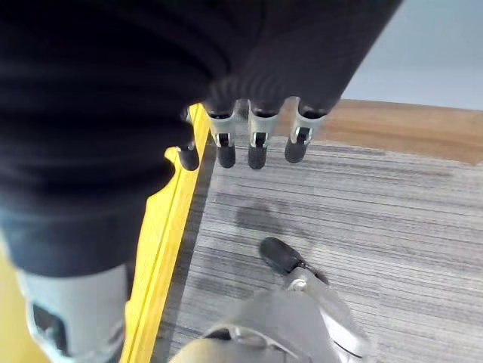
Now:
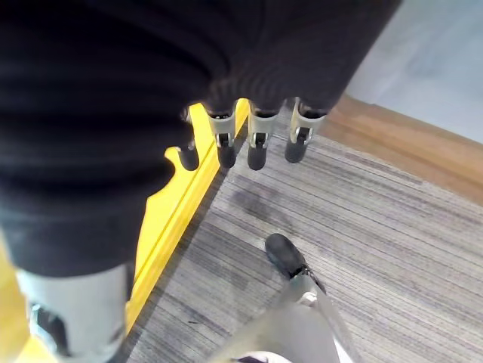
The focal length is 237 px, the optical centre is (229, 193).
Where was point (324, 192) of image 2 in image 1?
[300, 186]
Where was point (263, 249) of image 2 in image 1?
[259, 256]
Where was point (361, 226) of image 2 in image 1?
[342, 208]
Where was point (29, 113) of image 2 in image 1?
on the gripper
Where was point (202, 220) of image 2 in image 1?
[195, 245]
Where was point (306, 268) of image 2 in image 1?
[303, 263]
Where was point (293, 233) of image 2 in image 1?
[282, 232]
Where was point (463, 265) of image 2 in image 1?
[446, 218]
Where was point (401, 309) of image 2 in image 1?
[402, 276]
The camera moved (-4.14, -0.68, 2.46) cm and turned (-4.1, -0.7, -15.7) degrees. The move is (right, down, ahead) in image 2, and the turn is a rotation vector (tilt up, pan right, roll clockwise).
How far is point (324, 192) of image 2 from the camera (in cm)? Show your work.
Same point in image 1: (300, 186)
Lens distortion: small
Without the rotation = (300, 186) rotated by (4.1, 0.7, 15.7) degrees = (305, 189)
Shift in x = 305 − 324 = -19 px
Pixels from centre = 305 − 229 = 76 px
Depth = (focal length × move right − pixels from centre × move ahead) / shift = (237 × (-4.14) − 76 × 2.46) / (-19) = (-981.18 − 186.96) / (-19) = -1168.14 / (-19) = 61.5 cm
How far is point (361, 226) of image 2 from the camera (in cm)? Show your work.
Same point in image 1: (342, 208)
Lens distortion: small
Without the rotation = (342, 208) rotated by (4.1, 0.7, 15.7) degrees = (339, 222)
Shift in x = 339 − 361 = -22 px
Pixels from centre = 339 − 229 = 110 px
Depth = (focal length × move right − pixels from centre × move ahead) / shift = (237 × (-4.14) − 110 × 2.46) / (-22) = (-981.18 − 270.6) / (-22) = -1251.78 / (-22) = 56.9 cm
